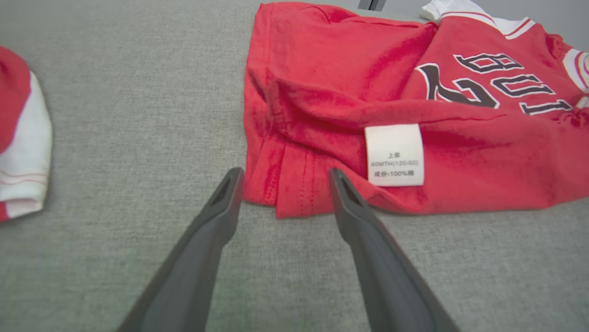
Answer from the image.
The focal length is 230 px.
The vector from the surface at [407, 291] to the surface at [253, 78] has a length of fifteen centimetres.
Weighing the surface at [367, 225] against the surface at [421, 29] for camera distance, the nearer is the surface at [367, 225].
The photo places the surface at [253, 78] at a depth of sixteen centimetres.
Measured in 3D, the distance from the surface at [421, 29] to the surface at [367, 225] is twenty-three centimetres.
